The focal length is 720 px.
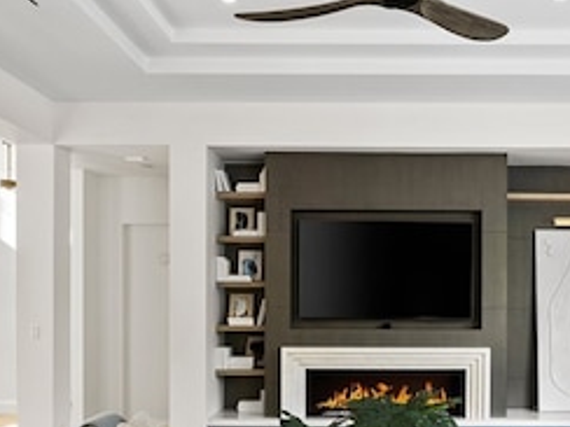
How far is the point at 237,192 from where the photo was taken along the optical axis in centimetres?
611

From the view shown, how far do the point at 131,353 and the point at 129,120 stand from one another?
2.55 metres

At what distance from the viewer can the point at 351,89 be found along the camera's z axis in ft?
17.9

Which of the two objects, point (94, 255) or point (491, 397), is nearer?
point (491, 397)

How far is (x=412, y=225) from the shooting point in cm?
583

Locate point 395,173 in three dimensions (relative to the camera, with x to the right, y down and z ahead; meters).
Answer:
(0.92, -0.31, 5.85)

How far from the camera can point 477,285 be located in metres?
5.66

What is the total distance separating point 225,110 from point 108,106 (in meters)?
0.92

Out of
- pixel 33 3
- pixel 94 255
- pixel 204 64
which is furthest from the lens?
pixel 94 255

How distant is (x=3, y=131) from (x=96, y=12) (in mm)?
1831

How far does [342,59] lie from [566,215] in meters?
2.46

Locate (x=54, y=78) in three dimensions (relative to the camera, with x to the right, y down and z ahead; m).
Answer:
(-1.55, -0.89, 5.51)

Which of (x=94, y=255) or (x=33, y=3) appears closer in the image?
(x=33, y=3)

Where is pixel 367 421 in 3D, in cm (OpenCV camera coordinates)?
(37, 94, 311)

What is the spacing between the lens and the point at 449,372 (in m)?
5.62

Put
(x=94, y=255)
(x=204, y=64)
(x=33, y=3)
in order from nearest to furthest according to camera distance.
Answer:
(x=33, y=3) → (x=204, y=64) → (x=94, y=255)

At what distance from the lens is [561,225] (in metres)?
5.97

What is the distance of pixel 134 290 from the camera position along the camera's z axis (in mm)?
7555

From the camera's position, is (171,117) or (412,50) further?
(171,117)

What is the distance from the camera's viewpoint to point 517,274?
6018 millimetres

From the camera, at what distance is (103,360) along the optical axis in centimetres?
740

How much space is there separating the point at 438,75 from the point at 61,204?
124 inches

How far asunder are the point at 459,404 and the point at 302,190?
215 cm
